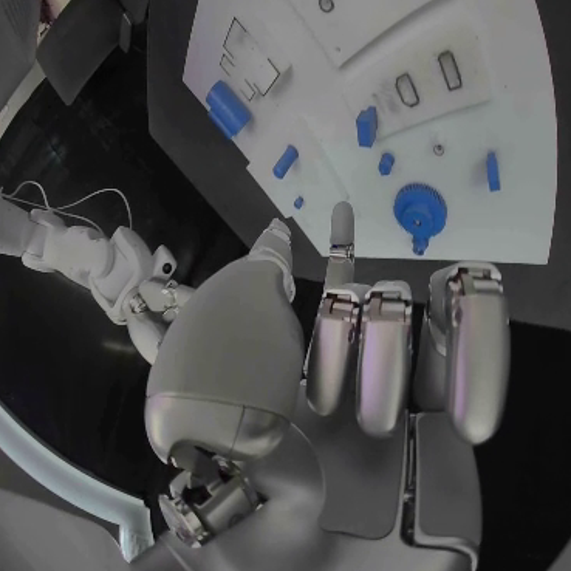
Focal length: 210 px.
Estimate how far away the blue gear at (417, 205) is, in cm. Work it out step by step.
Physical size ≈ 5.6 cm
Edges: (406, 184), (434, 236)
Size in pixels = √((434 − 406)² + (236 − 184)²) = 59 px
Distance from the camera = focal length × physical size / size in pixels = 210 × 5.6 / 59 = 19.9 cm
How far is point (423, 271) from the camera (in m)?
0.278
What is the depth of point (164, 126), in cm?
39.4
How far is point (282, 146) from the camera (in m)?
0.246
